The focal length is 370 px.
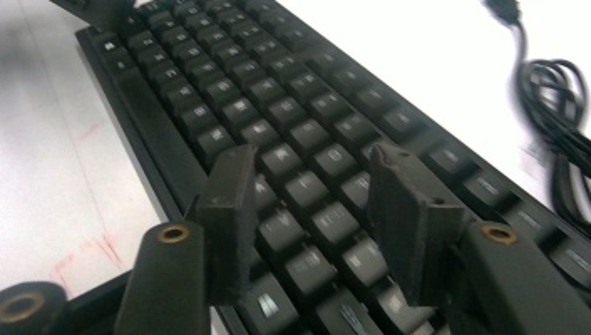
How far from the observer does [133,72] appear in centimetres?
20.5

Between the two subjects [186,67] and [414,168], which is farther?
[186,67]

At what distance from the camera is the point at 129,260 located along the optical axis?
0.519 ft

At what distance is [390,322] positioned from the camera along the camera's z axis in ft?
0.405

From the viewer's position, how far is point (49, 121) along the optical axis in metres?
0.208

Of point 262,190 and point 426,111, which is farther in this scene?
point 426,111

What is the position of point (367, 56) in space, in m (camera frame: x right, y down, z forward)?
(0.047, -0.073, 0.238)

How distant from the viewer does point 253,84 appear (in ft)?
0.640

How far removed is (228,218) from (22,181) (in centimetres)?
17.0

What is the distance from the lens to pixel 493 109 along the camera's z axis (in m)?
0.209

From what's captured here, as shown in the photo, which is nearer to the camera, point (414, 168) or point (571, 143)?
point (414, 168)

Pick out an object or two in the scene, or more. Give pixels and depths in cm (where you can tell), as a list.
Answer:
- cable [570, 146]
- keyboard [262, 96]: 18.6 cm

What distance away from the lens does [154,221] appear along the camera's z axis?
0.169m

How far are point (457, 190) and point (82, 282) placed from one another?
0.534ft

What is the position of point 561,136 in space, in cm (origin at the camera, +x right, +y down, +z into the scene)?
(13.0, -1.5, 18.2)

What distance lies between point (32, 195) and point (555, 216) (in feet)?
0.769

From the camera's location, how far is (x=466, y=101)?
0.213 m

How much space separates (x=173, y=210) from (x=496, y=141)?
0.548ft
